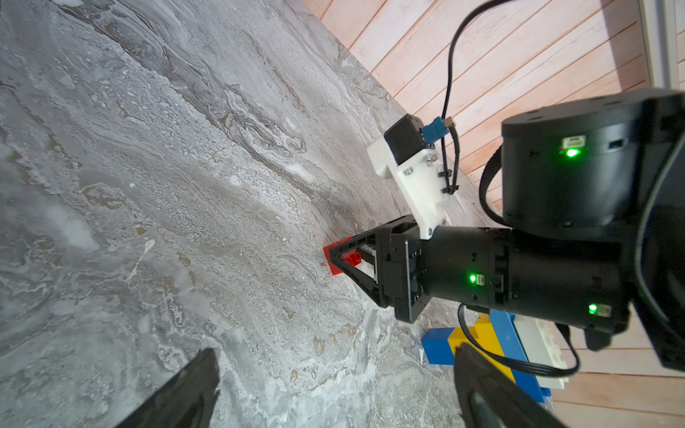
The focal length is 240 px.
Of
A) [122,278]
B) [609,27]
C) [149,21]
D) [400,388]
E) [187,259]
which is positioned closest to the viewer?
[122,278]

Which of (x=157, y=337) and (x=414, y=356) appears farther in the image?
(x=414, y=356)

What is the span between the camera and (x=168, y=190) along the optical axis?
18.9cm

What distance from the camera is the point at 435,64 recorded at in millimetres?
481

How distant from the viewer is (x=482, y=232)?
6.40 inches

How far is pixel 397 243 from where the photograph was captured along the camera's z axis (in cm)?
17.1

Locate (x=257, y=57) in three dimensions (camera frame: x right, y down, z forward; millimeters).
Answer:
(-99, -190, 301)

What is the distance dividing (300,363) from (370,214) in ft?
0.649

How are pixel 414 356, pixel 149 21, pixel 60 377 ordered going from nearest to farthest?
pixel 60 377, pixel 149 21, pixel 414 356

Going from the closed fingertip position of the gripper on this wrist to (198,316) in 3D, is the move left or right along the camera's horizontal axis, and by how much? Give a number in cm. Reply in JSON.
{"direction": "left", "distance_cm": 10.0}

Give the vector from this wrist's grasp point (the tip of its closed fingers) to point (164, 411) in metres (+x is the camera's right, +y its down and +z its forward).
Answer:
(-0.047, -0.001, -0.030)

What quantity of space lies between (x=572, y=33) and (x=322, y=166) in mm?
521

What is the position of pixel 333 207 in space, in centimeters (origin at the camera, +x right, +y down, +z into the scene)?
(-0.4, -1.3, 29.7)

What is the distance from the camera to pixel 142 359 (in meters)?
0.149

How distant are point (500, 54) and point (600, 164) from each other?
1.638 feet

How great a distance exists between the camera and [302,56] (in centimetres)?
36.3

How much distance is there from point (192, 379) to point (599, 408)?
2.890 ft

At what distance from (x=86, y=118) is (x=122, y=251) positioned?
3.73 inches

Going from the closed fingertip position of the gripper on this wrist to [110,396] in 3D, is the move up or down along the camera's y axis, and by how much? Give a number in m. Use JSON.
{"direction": "down", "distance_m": 0.044}

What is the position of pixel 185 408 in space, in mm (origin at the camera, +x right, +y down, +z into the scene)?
(-46, 55, 73)

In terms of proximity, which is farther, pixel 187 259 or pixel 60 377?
pixel 187 259

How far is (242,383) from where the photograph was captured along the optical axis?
0.583ft

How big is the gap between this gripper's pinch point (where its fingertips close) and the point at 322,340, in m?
0.148

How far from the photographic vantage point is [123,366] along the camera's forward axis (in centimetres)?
14.3

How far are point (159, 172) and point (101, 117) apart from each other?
0.051 metres

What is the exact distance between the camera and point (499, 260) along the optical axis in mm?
147

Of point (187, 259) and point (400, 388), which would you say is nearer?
point (187, 259)
